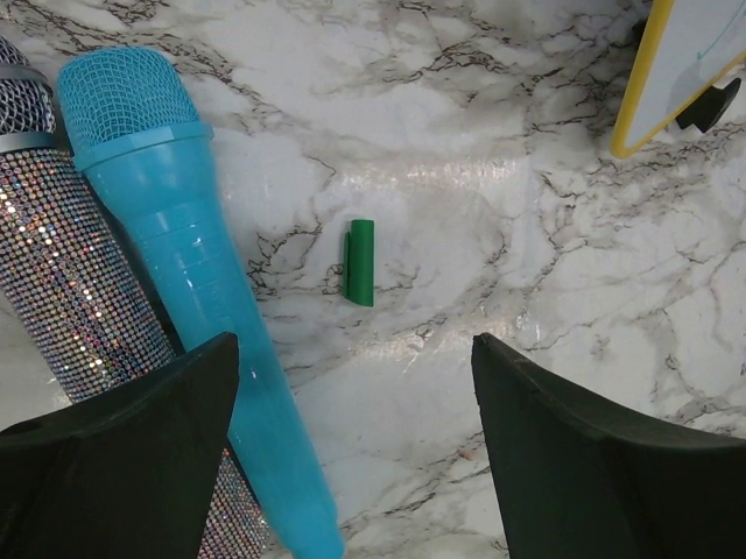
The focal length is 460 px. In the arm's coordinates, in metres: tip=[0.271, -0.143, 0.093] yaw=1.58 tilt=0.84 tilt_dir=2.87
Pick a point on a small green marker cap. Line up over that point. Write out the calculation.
Small green marker cap: at (358, 276)
Going straight down, the gripper lands at: (314, 312)
Error right in the picture ≈ 0.019 m
Error up in the picture ≈ 0.018 m
Picture right, in the arm's axes = (cos(yaw), sin(yaw)) = (cos(1.58), sin(1.58)) = (-0.009, 1.000)
Picture up, in the arm's axes = (-sin(yaw), cos(yaw)) = (-1.000, -0.009)
Move = error right * picture right + error up * picture up = 0.019 * (-0.009, 1.000) + 0.018 * (-1.000, -0.009) = (-0.018, 0.019) m
Target = tip + move = (0.271, -0.143) + (-0.018, 0.019) = (0.253, -0.124) m
Distance to move = sqrt((-0.018)^2 + 0.019^2) = 0.026 m
Lined up to begin with (within 0.02 m)? 0.026 >= 0.02, so no
